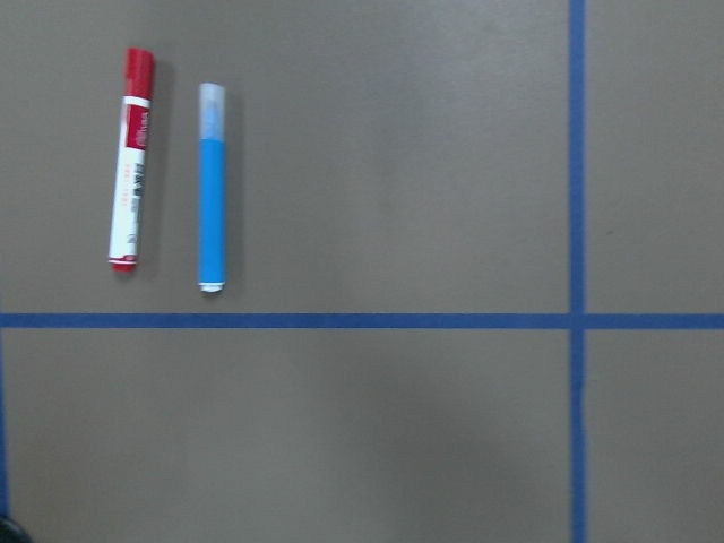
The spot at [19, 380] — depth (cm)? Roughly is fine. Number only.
36

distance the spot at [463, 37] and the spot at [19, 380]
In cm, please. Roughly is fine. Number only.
38

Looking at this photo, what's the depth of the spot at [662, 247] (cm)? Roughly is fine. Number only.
32

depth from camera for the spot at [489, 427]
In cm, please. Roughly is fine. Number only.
34

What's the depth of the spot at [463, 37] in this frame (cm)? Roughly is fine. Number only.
33

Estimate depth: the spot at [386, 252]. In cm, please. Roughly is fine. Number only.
34

